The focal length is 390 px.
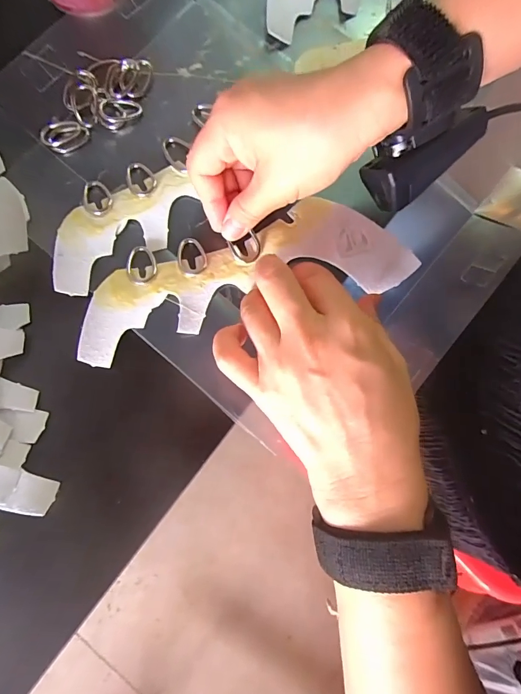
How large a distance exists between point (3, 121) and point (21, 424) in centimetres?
21.4

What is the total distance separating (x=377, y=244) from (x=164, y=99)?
19.2cm

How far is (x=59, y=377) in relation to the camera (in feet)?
1.978

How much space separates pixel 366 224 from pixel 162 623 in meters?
1.001

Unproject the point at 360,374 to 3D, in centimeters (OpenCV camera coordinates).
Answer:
(4.6, 1.2, 17.8)

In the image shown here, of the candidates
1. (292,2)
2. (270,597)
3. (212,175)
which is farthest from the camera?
(270,597)

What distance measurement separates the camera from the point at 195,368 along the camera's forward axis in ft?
0.809

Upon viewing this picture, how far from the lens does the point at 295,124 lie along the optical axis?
18.8cm

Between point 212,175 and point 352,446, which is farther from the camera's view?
point 212,175

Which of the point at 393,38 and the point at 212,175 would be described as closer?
the point at 393,38

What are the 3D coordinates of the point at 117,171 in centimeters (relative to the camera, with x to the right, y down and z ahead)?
(-10.1, -12.4, 27.5)

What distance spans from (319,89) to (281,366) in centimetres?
13.1

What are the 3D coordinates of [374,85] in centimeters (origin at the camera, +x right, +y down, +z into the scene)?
(5.2, -11.9, 17.7)

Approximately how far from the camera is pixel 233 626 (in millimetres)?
899

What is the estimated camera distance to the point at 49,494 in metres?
0.229

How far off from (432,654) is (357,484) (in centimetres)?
7.4

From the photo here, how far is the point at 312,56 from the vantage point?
0.294 m

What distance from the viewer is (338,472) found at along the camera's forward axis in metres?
0.177

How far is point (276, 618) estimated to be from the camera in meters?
0.902

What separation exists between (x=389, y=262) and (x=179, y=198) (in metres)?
0.149

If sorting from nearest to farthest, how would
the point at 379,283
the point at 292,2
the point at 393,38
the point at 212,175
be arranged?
the point at 393,38 → the point at 212,175 → the point at 379,283 → the point at 292,2

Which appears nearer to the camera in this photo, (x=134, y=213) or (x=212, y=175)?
(x=212, y=175)

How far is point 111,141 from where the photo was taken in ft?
0.917
